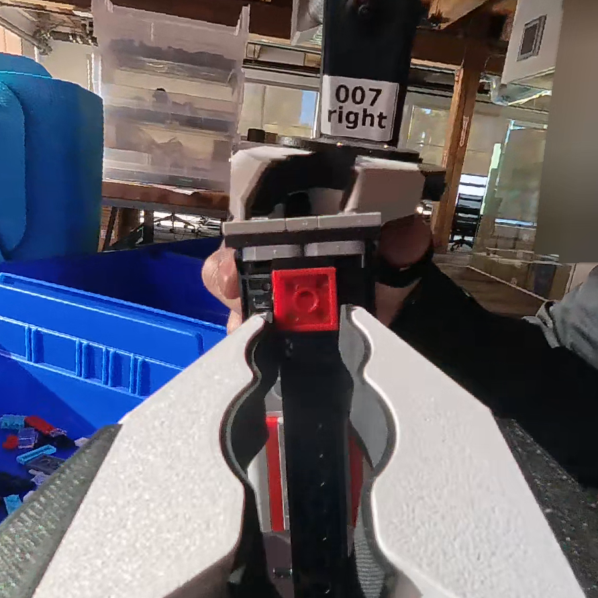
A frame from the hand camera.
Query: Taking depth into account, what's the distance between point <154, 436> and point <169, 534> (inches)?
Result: 0.8 inches
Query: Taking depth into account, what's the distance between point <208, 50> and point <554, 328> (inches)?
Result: 60.7 inches
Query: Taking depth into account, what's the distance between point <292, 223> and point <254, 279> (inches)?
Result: 0.7 inches
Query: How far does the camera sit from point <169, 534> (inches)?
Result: 2.8 inches
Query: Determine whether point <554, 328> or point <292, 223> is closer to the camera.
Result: point <292, 223>
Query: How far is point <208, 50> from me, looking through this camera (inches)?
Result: 67.0 inches
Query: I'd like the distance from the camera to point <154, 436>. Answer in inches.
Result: 3.5 inches
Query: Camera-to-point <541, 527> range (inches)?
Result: 2.8 inches
